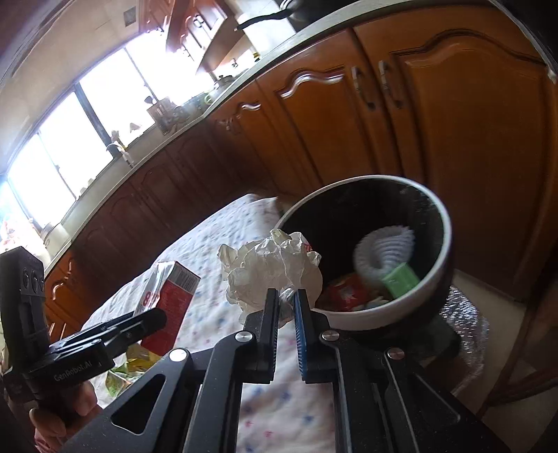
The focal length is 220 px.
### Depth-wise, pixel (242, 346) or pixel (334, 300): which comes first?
Pixel (242, 346)

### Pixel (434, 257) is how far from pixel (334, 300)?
14.4 centimeters

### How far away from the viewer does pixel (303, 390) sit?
14.4 centimeters

